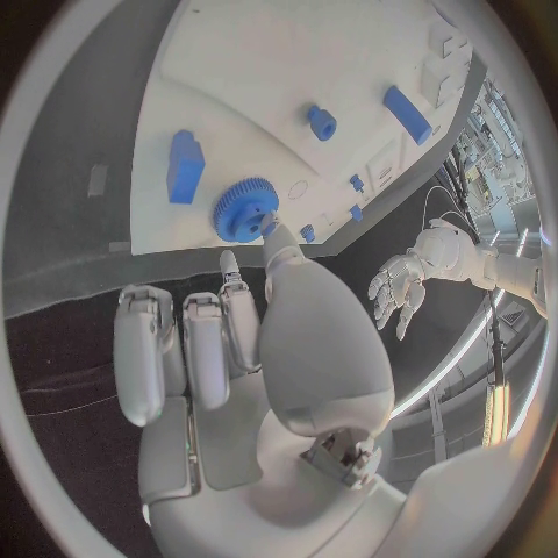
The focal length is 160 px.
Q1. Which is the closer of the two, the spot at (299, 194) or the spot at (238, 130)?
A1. spot at (238, 130)

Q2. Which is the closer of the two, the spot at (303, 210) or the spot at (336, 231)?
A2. spot at (303, 210)

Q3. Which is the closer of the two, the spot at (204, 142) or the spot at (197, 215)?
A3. spot at (204, 142)

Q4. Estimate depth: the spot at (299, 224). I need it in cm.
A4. 23.4

